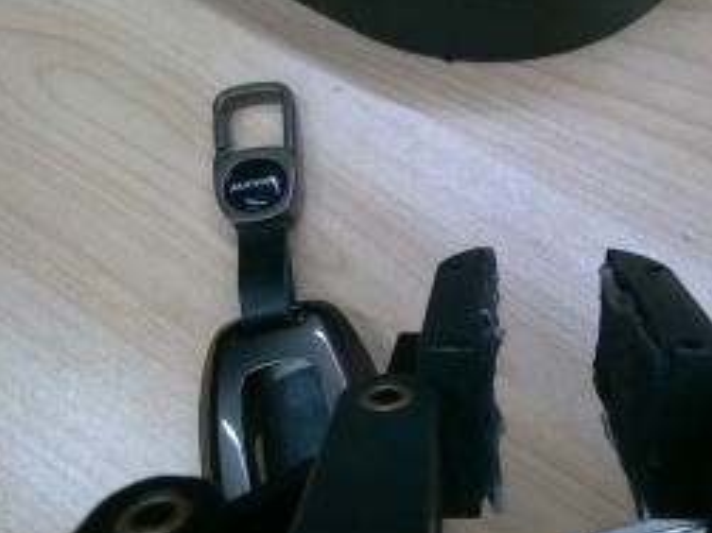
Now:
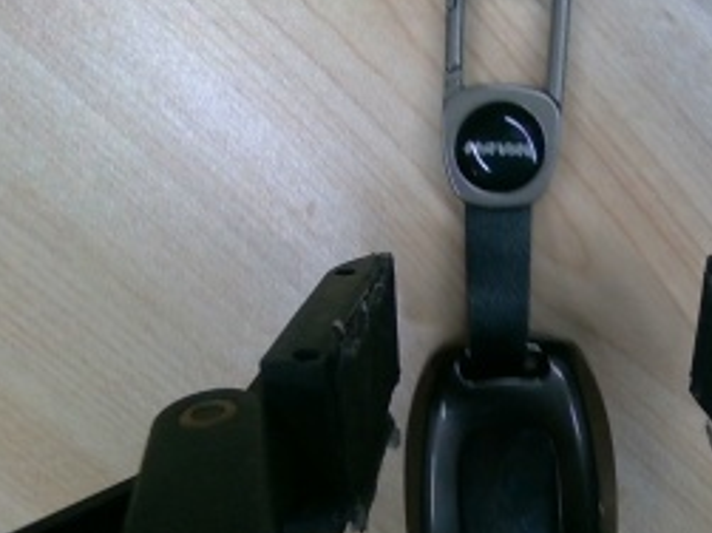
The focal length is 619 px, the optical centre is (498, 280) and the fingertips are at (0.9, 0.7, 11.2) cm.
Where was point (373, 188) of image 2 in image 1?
[174, 245]
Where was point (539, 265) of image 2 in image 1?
[304, 270]
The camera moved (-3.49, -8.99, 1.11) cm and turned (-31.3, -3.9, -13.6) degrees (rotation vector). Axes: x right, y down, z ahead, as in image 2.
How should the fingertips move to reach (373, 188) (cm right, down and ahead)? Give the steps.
Same point in image 1: (174, 245)
Lens distortion: small
With the camera's turn undone = (174, 245) rotated by (31.3, 3.9, 13.6) degrees = (221, -230)
Parallax in y = -230 - 188 = -418 px
Pixels from centre = -230 - 280 = -510 px
Depth = (focal length * move down - pixels from centre * move ahead) / parallax = (619 * (-8.99) - (-510) * 1.11) / (-418) = (-5564.81 - (-566.1)) / (-418) = -4998.71 / (-418) = 12.0 cm
Right of the camera = (x - centre x) * depth / focal length = (373 - 498) * 12.0 / 619 = -2.4 cm
Down from the camera = (y - centre y) * depth / focal length = (188 - 280) * 12.0 / 619 = -1.8 cm
Offset = (right, down, depth) - fingertips = (-2.4, -1.8, 12.0) - (0.9, 0.7, 11.2) = (-3.3, -2.5, 0.8) cm
Would the fingertips close on that exact spot? no
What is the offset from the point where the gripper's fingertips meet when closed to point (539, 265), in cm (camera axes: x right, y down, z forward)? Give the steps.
Same point in image 1: (304, 270)
Lens distortion: small
With the camera's turn undone = (304, 270) rotated by (31.3, 3.9, 13.6) degrees = (371, -156)
Parallax in y = -156 - 265 = -421 px
Pixels from centre = -156 - 280 = -436 px
Depth = (focal length * move down - pixels from centre * move ahead) / parallax = (619 * (-8.99) - (-436) * 1.11) / (-421) = (-5564.81 - (-483.96)) / (-421) = -5080.85 / (-421) = 12.1 cm
Right of the camera = (x - centre x) * depth / focal length = (539 - 498) * 12.1 / 619 = 0.8 cm
Down from the camera = (y - centre y) * depth / focal length = (265 - 280) * 12.1 / 619 = -0.3 cm
Offset = (right, down, depth) - fingertips = (0.8, -0.3, 12.1) - (0.9, 0.7, 11.2) = (-0.1, -1.0, 0.9) cm
Would the fingertips close on that exact spot? maybe
